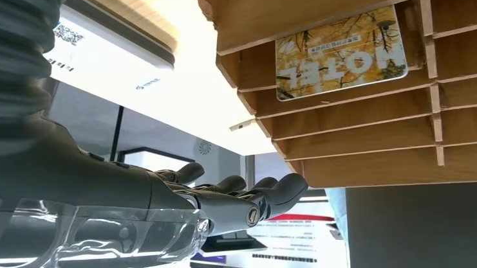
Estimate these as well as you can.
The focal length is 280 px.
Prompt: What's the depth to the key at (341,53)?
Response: Looks like 122 mm.

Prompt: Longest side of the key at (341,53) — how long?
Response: That's around 54 mm.

